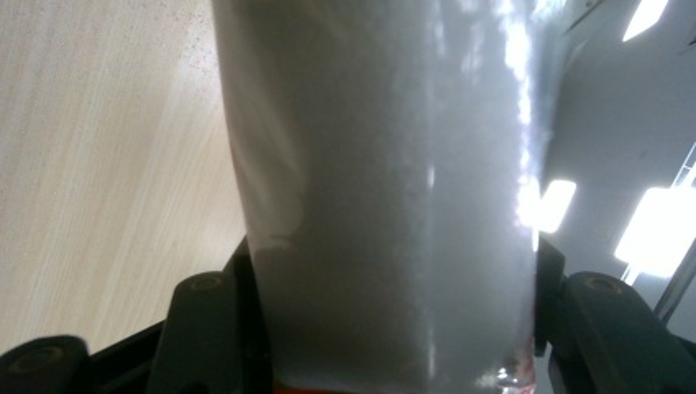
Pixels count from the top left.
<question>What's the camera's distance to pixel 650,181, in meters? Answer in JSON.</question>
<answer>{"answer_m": 1.870}</answer>
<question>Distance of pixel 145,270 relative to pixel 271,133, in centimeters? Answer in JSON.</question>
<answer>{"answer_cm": 29.9}</answer>
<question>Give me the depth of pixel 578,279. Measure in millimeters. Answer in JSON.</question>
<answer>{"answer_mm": 72}</answer>
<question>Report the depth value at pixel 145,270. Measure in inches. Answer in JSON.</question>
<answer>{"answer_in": 11.9}</answer>
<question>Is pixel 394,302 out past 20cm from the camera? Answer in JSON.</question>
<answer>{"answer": false}</answer>
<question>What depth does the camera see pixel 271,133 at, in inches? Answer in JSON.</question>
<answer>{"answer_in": 2.4}</answer>
